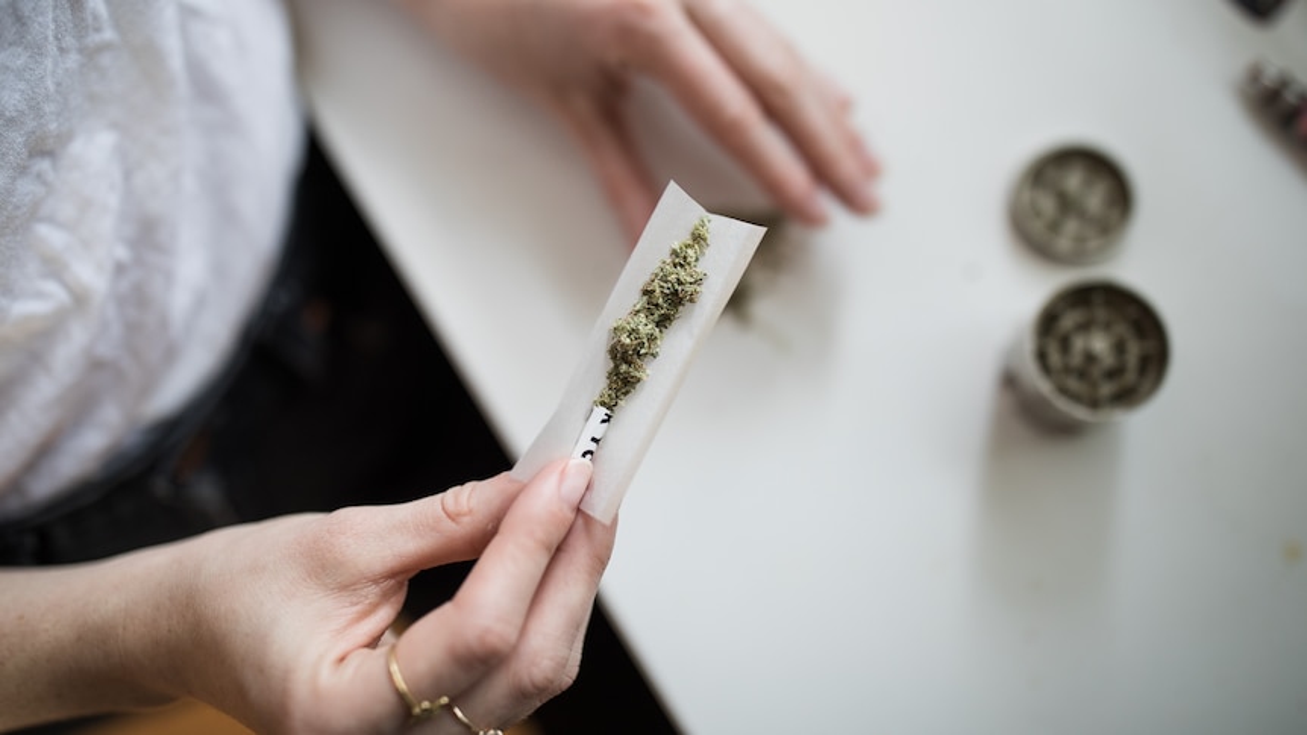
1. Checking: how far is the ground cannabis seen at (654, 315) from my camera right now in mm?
252 mm.
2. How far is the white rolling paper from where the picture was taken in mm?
253 mm.
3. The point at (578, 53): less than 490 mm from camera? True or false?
True.
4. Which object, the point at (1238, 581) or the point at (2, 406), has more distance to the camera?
The point at (1238, 581).
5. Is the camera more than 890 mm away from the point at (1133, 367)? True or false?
False.
